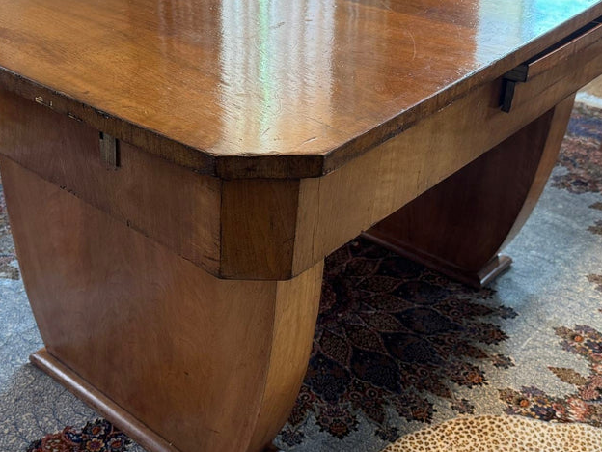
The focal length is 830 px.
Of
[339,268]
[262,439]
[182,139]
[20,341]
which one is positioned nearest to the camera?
[182,139]

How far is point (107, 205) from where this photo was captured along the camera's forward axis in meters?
0.94

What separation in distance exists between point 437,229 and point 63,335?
0.88 m

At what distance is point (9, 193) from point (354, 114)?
775mm

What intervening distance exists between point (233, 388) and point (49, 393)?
47cm

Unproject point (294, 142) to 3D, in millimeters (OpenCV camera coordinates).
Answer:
(-6, -79, 786)

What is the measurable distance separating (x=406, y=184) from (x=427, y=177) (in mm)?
49

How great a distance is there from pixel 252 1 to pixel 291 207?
0.44m

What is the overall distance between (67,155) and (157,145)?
0.69ft

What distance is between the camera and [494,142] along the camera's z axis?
1.17m

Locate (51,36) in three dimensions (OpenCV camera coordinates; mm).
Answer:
(-301, -229, 980)

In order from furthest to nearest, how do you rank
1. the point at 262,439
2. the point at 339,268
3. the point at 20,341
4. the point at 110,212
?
1. the point at 339,268
2. the point at 20,341
3. the point at 262,439
4. the point at 110,212

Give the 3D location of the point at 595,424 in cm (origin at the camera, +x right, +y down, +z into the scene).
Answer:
(53, 35, 154)

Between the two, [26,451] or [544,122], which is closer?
[26,451]

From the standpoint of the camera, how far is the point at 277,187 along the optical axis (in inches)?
31.6

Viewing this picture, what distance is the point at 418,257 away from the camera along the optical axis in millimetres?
1986

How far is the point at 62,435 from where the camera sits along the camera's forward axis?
4.66 feet

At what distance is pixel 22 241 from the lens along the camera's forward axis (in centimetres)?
143

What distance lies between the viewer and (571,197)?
2.31 m

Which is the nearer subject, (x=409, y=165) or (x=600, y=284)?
(x=409, y=165)

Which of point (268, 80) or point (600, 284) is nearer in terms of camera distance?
point (268, 80)

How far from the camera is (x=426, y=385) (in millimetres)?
1595

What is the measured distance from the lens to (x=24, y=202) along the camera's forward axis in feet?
4.50
